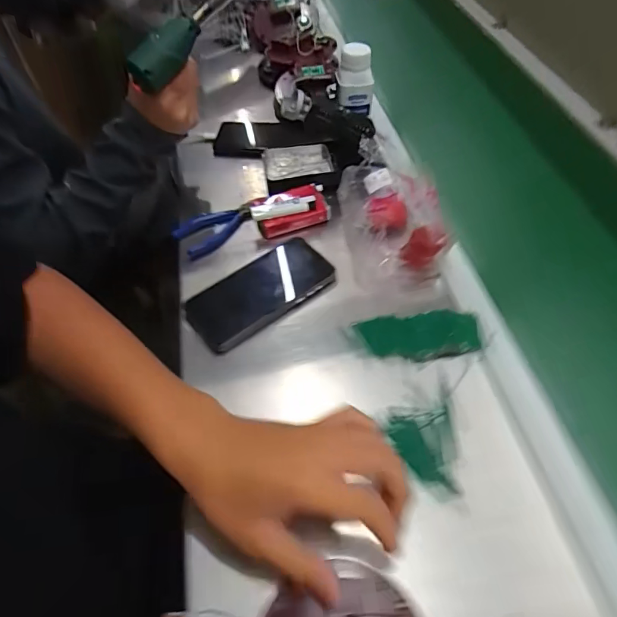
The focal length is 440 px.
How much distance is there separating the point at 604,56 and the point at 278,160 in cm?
56.5

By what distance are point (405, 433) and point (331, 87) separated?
1.816ft

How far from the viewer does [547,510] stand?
1.219ft

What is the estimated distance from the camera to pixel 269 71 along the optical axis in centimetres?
79.2

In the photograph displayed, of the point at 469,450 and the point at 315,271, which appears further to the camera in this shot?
the point at 315,271

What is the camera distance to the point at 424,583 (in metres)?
0.335

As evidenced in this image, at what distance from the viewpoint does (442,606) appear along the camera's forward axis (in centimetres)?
32.9

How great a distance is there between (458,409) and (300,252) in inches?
9.79

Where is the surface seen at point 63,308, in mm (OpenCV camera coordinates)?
(-195, -1, 363)

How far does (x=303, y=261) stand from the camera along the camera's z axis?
0.516m

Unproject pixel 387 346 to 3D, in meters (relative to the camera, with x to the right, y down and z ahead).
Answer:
(0.082, 0.039, 0.455)

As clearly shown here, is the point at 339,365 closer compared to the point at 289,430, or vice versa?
the point at 289,430

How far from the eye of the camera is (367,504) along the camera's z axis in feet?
0.958

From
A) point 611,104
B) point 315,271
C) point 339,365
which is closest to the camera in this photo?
point 339,365

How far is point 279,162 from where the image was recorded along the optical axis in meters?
0.652

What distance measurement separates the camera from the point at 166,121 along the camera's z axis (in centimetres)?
55.7

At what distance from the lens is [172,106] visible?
0.547 m

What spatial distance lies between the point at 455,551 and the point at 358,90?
55.7 cm

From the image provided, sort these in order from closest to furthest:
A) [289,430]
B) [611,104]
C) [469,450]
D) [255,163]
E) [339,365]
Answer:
[289,430] → [469,450] → [339,365] → [255,163] → [611,104]

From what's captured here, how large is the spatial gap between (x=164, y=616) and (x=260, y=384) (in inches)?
7.71

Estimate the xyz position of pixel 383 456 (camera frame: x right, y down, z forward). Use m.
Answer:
(0.052, 0.101, 0.303)

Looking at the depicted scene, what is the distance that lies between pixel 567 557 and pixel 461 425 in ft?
0.412

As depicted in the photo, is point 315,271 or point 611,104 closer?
point 315,271
